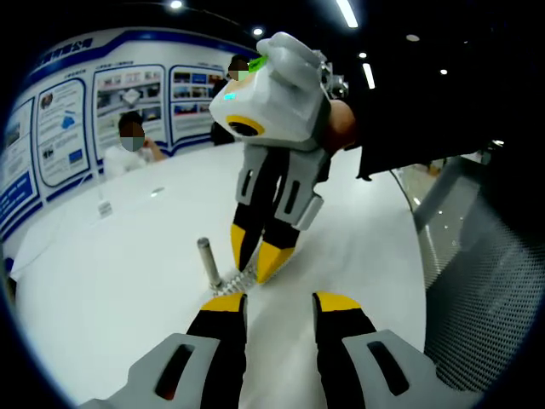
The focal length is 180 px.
How far off is point column 163, row 112 from whoever took this picture? Measure in centimeters. Return JSON.
Answer:
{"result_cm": 161.5}
Could you check if the pin located at column 206, row 260 is closer to the camera than 23 centimeters? Return JSON.
Answer:
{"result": true}
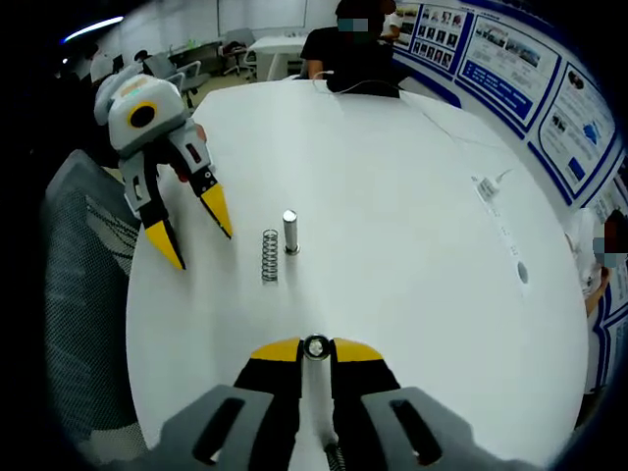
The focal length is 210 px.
How far off is the bare metal pin located at column 291, row 233 from whoever took this picture? Measure in centimeters. Return JSON.
Answer:
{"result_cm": 17.9}
Could you check if point column 460, row 246 is closer to the camera than 14 centimeters? Return JSON.
Answer:
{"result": false}
